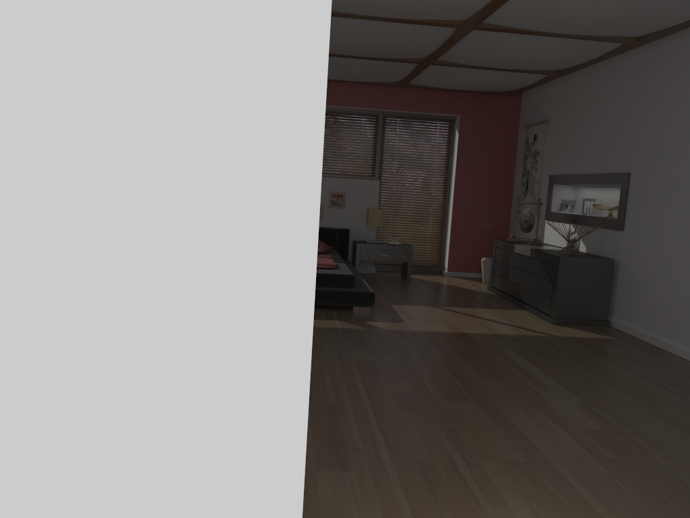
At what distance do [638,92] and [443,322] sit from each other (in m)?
2.61

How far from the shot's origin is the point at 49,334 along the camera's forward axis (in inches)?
50.4

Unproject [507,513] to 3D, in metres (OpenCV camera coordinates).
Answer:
(0.57, 0.89, 2.08)

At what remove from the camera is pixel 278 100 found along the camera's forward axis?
1.26 meters

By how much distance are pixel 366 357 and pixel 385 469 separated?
155 cm

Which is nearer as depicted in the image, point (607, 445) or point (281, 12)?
point (281, 12)

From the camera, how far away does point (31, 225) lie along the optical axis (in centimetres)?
125

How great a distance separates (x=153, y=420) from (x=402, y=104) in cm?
681

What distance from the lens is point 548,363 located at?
4.02m

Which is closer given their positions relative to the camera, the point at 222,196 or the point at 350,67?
the point at 222,196

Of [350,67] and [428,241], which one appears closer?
[350,67]

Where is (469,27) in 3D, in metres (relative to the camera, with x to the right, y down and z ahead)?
(0.96, -1.77, 4.57)

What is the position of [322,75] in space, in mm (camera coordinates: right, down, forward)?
(-48, -390, 1268)

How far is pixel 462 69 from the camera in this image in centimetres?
616

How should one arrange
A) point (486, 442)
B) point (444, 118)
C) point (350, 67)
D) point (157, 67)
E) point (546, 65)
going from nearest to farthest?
point (157, 67), point (486, 442), point (546, 65), point (350, 67), point (444, 118)

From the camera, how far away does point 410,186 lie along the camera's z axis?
7941 millimetres

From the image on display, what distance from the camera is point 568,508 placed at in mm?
2146

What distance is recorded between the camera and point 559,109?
6657 millimetres

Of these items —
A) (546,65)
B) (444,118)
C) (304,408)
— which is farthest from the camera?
(444,118)

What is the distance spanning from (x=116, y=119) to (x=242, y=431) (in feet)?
2.39

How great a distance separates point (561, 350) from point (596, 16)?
91.5 inches

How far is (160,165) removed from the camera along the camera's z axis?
126cm

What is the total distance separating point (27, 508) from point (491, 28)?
439 cm
